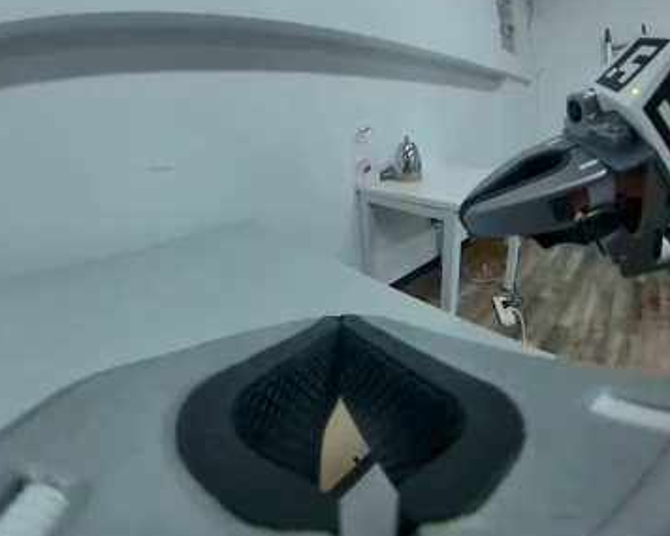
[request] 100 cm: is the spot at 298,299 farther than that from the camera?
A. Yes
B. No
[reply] B. No
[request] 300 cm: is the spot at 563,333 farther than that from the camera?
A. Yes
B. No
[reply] B. No
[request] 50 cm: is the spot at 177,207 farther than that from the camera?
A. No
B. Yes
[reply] B. Yes
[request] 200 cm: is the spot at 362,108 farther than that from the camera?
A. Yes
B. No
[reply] B. No
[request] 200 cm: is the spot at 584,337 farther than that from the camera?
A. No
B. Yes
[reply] A. No
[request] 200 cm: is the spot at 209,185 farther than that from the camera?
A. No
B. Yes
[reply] A. No
